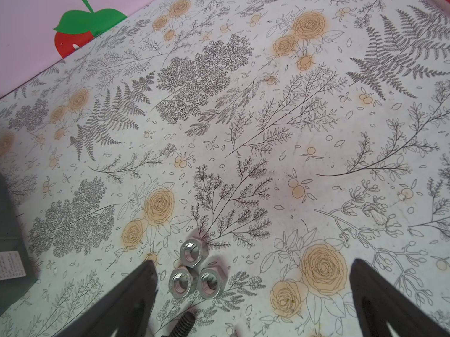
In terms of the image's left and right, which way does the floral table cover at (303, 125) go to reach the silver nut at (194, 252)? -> Left.
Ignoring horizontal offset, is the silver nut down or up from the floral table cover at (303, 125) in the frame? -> Down.
